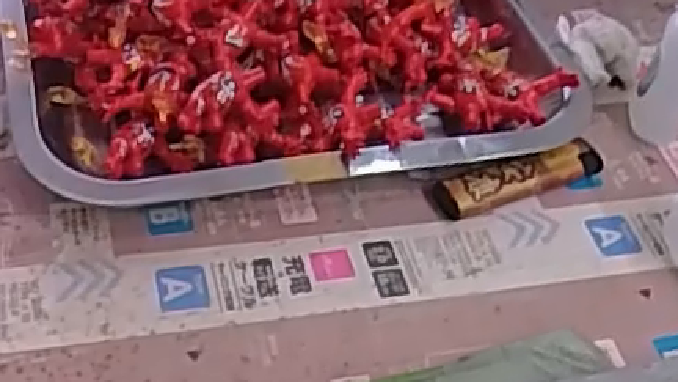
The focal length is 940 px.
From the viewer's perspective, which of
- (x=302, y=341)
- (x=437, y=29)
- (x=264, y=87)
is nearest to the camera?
(x=302, y=341)

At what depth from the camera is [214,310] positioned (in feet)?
1.211

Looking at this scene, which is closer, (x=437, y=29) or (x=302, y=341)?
(x=302, y=341)

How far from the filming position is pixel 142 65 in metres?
0.403

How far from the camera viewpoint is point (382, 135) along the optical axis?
16.07 inches

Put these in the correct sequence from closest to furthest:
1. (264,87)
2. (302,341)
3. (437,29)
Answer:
(302,341)
(264,87)
(437,29)

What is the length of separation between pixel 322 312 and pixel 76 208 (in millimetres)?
110

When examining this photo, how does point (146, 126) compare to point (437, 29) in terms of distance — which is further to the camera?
point (437, 29)

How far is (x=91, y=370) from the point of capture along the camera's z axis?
34.3 cm

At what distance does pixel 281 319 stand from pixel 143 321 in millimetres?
54

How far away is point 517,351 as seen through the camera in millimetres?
373

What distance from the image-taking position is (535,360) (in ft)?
1.218

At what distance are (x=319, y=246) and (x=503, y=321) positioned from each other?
7.9cm

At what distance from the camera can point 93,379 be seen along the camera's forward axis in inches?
13.42

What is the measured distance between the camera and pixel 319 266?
0.393 m

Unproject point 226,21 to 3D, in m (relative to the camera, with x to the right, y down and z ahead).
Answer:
(-0.049, -0.074, 0.408)

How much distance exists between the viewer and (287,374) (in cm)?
35.6

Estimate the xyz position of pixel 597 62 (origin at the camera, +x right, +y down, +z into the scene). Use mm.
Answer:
(125, -63, 474)

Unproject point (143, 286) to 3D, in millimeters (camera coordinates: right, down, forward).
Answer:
(-77, 38, 368)

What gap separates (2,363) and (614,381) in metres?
0.219

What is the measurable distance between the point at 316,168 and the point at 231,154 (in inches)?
1.40

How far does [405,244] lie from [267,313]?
69mm
